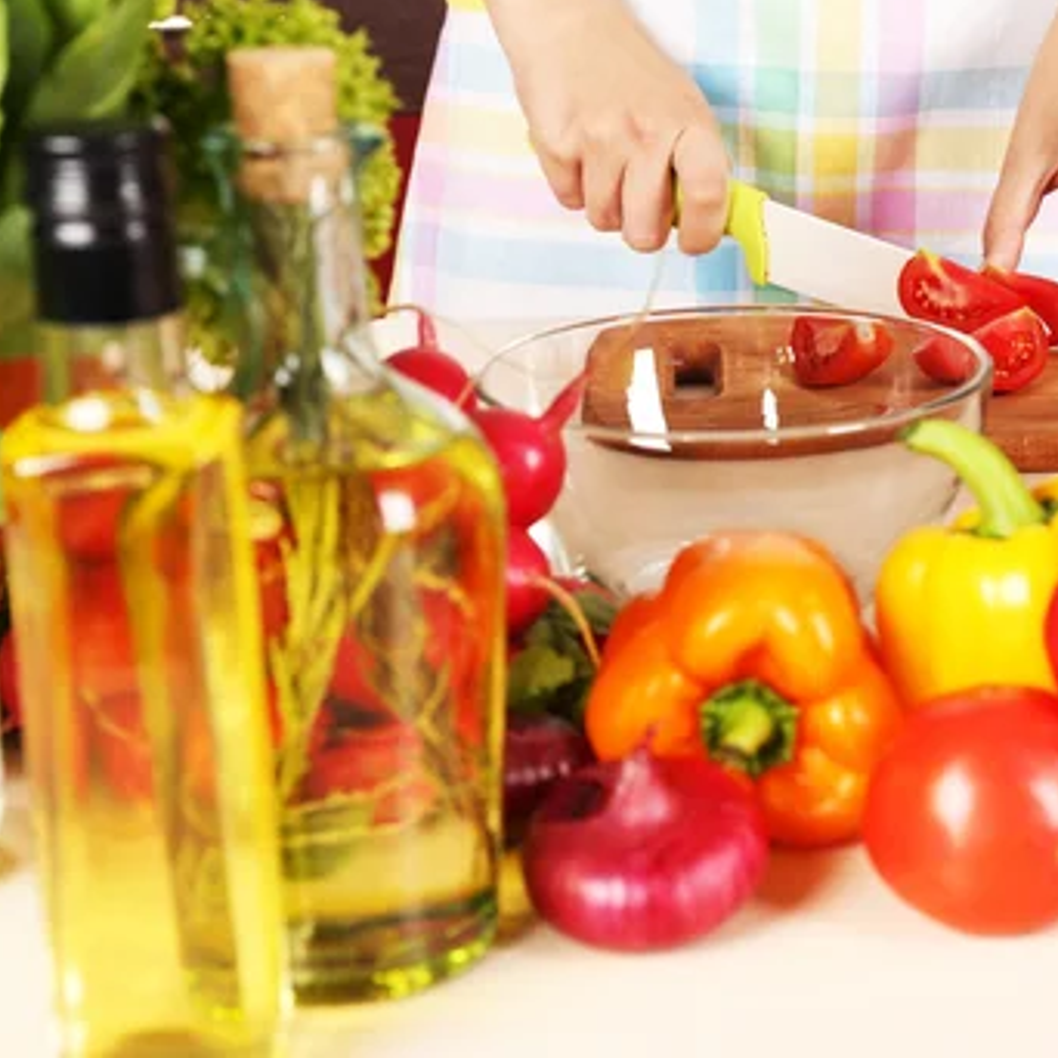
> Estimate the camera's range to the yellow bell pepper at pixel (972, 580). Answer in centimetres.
The distance between the lens and the yellow bell pepper at pixel (972, 580) is 96.3 cm.
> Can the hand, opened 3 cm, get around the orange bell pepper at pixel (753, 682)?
No.
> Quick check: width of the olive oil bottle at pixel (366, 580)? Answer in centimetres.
The width of the olive oil bottle at pixel (366, 580) is 5.8 cm.
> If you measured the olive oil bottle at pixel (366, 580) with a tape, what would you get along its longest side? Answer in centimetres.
The length of the olive oil bottle at pixel (366, 580) is about 23.4 cm.
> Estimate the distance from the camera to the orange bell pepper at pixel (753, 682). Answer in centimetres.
The distance from the camera to the orange bell pepper at pixel (753, 682) is 95.9 cm.
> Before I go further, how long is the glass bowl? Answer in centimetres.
A ruler laid along the glass bowl would read about 15.4 cm.
